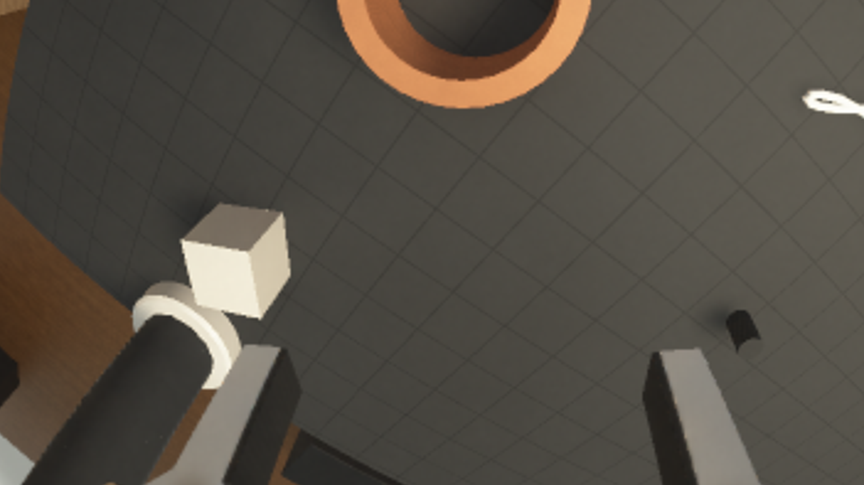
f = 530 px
Right or left: which way to slide the gripper toward the cap? -> Right
what's the in-plane offset to the roll of tape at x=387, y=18 from the tool tip's line
In centimeters, please. A rough figure will do. -> Left by 4 cm / up by 6 cm
How much left-right adjustment before the fingers are lined up with the cube, in centimeters? A rough figure will do. -> Left by 13 cm
how far to the spot at x=567, y=299 from the fingertips
In centimeters, please. A rough figure will do. -> Approx. 20 cm
how far forward must the claw go to be level with the cube
In centimeters, please. A rough figure will do. -> Approx. 13 cm
How far must you still advance to be level with the roll of tape, in centimeters? A rough figure will do. -> Approx. 14 cm
